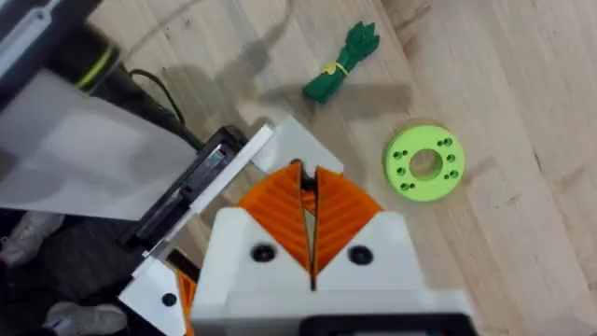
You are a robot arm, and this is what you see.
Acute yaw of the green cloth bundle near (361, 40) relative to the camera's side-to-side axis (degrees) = 48
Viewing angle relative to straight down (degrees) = 13
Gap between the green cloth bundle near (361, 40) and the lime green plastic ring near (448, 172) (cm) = 8
